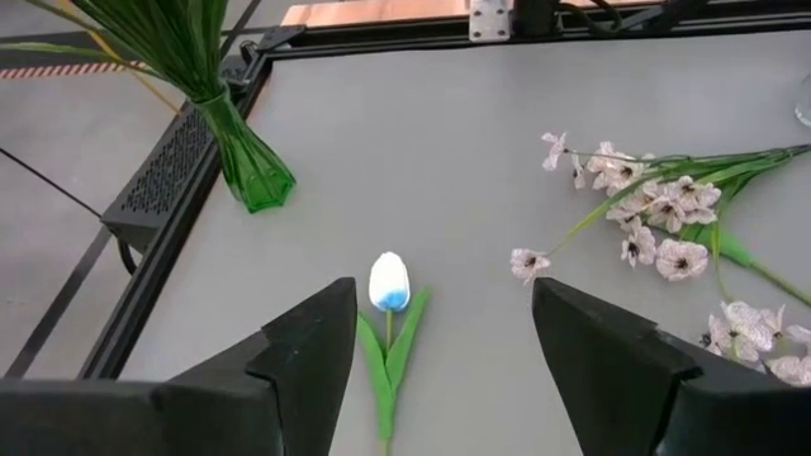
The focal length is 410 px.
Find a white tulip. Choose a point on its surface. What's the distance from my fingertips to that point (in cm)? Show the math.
Where the fingertips would meet: at (447, 303), depth ≈ 11.0 cm
White tulip: at (389, 281), depth ≈ 32.4 cm
Forward = object depth - fingertip depth = 32.4 - 11.0 = 21.4 cm
Right of the fingertips ≈ -2.5 cm
Down from the fingertips ≈ 2.0 cm
Distance = √(forward² + right² + down²) = √(21.4² + (-2.5)² + 2.0²) = 21.6 cm
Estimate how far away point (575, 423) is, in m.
0.089
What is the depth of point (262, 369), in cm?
6.2
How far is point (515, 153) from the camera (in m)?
0.421
